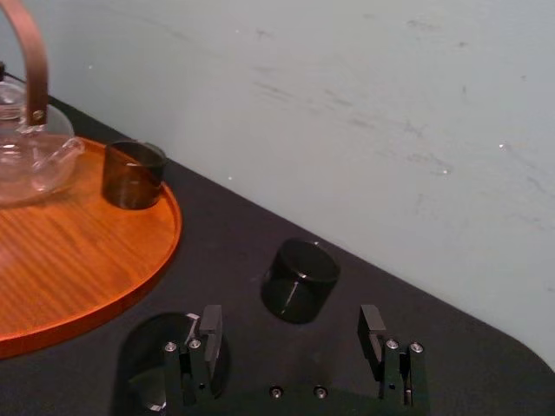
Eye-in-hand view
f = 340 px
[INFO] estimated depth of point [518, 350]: 43.1 centimetres.
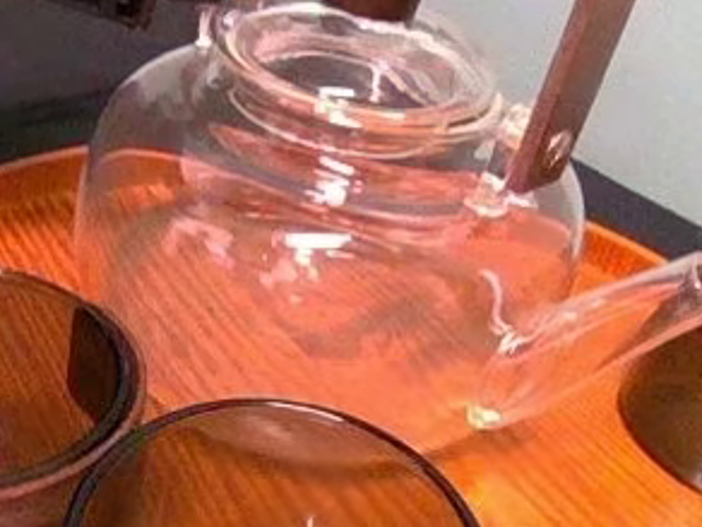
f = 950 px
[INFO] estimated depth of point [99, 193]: 24.7 centimetres.
